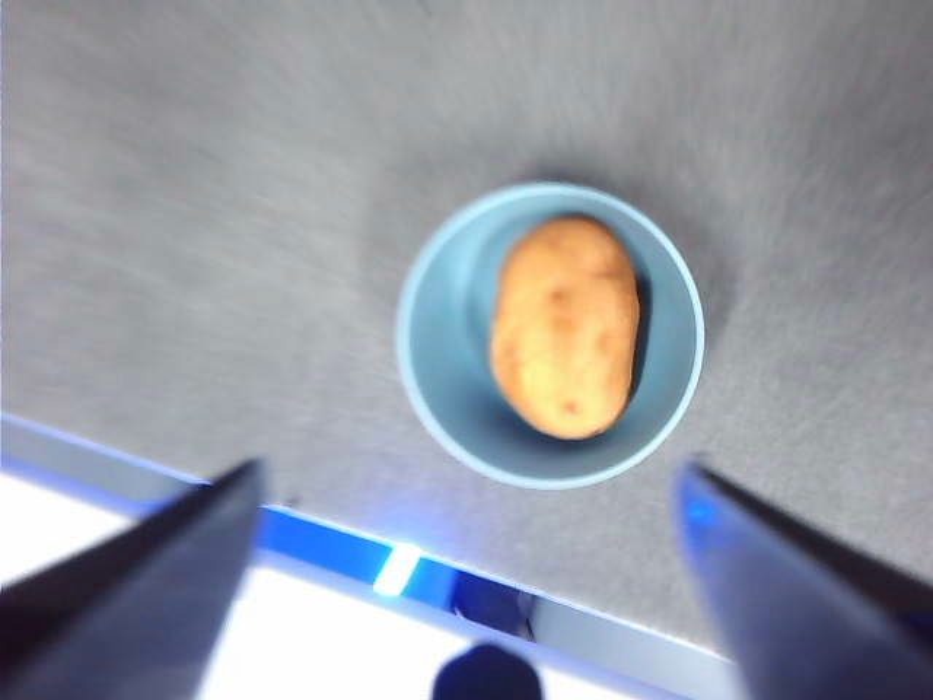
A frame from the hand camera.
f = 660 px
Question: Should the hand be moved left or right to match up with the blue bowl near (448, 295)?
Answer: Left.

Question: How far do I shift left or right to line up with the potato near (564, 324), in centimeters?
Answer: Right by 3.4 centimetres.

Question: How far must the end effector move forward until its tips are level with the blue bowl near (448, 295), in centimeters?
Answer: Approx. 16.3 centimetres.

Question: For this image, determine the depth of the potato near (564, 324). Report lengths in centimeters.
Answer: Approx. 25.5 centimetres.

